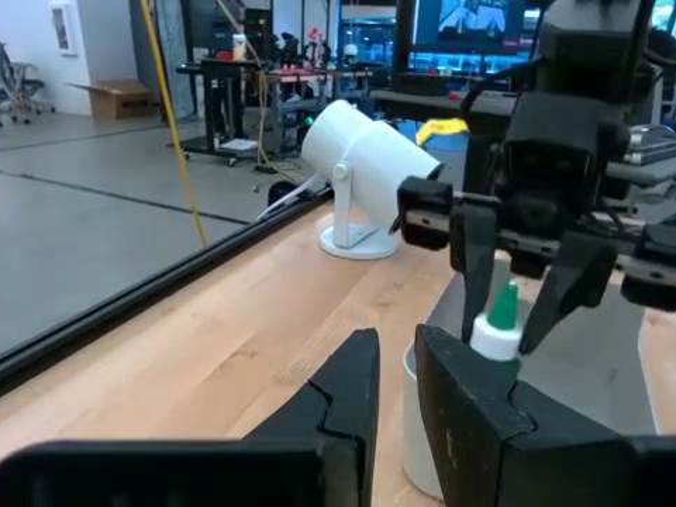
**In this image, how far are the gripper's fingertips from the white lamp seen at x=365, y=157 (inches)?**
17 in

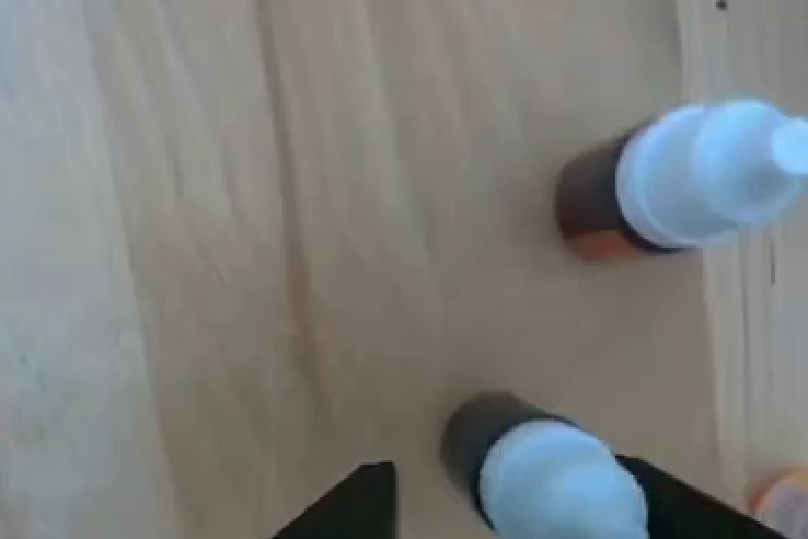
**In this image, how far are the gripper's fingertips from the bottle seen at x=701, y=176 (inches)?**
2 in

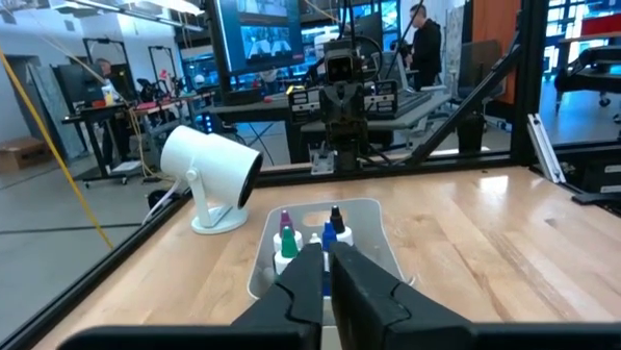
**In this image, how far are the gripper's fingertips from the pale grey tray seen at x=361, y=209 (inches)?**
13 in

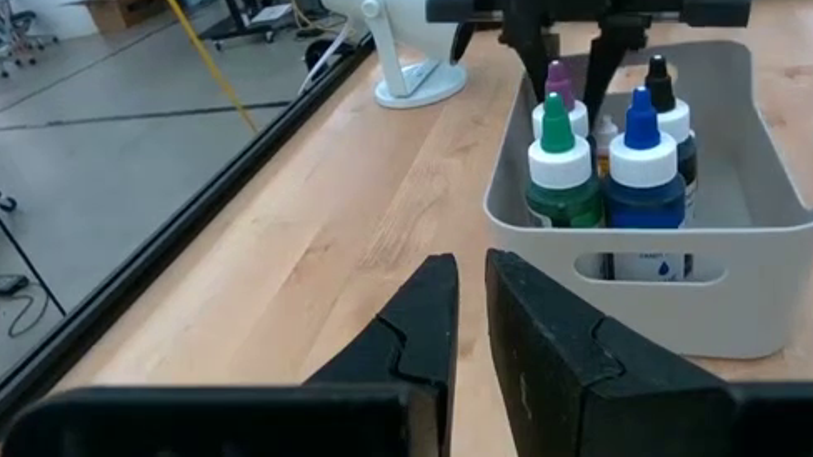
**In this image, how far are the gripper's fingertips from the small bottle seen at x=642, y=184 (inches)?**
6 in

